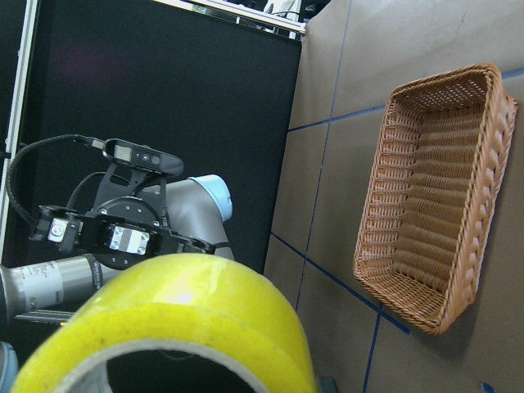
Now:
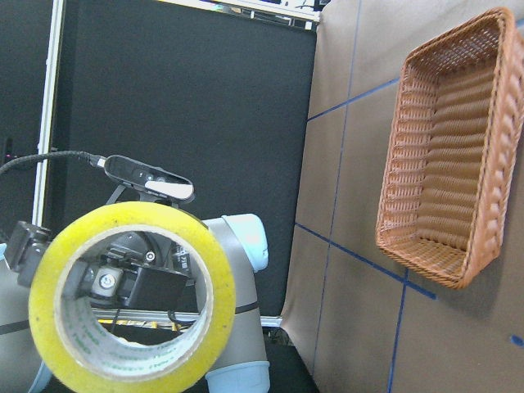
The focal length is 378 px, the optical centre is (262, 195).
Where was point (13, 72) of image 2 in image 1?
out of view
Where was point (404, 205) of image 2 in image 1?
[383, 236]
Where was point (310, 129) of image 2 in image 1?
[291, 140]
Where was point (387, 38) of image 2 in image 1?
[373, 62]
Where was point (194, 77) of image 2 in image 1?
[175, 79]
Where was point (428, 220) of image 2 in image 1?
[405, 255]
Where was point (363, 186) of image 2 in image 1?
[341, 207]
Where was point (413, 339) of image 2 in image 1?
[383, 369]
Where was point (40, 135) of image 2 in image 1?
[9, 130]
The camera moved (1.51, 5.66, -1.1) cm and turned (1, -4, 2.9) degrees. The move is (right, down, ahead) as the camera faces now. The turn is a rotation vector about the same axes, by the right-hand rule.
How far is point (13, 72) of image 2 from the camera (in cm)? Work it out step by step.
In image 1: out of view, so can't triangulate
Estimated depth: about 123.2 cm
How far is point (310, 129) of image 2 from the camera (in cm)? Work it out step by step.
In image 1: (291, 140)
Lens distortion: small
With the camera's turn undone = (291, 140) rotated by (-1, 4, -2.9) degrees = (315, 144)
Parallax in y = 144 - 129 = 15 px
Pixels from centre = 144 - 195 = -51 px
Depth = (focal length * move down - pixels from centre * move ahead) / parallax = (378 * 5.66 - (-51) * (-1.1)) / 15 = (2139.48 - 56.1) / 15 = 2083.38 / 15 = 138.9 cm
